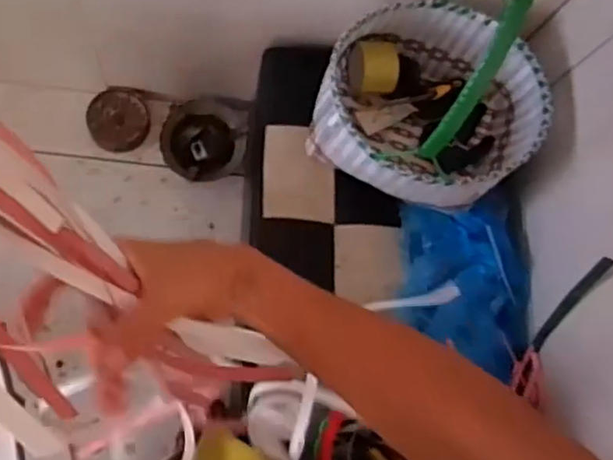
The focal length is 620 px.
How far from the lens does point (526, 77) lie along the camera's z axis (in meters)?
1.008

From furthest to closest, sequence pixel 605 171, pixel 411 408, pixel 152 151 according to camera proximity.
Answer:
1. pixel 152 151
2. pixel 605 171
3. pixel 411 408

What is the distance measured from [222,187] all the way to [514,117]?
2.076 feet

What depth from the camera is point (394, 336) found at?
16.34 inches

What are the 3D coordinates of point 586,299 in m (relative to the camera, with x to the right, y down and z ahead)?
(0.364, 0.083, 0.922)

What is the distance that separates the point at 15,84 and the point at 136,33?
0.950 ft

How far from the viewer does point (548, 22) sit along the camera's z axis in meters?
1.047

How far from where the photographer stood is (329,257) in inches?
41.30

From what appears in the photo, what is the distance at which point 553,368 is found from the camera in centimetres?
99.8

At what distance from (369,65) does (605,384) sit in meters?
0.578

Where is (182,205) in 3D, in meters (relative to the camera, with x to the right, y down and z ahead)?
(-0.288, -0.060, 1.398)

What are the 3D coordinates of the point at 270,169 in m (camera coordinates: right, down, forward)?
(-0.066, -0.108, 1.059)

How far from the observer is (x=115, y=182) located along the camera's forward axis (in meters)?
1.361

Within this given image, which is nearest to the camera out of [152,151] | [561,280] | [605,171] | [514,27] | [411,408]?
[411,408]

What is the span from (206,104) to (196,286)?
3.470 feet

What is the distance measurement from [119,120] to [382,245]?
0.687 metres

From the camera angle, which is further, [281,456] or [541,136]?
[541,136]

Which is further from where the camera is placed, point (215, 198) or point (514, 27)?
point (215, 198)

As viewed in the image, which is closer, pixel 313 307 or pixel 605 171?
pixel 313 307

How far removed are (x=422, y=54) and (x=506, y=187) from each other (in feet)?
0.882

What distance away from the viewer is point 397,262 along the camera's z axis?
3.461 ft

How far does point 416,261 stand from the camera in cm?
105.8

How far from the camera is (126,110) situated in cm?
137.0
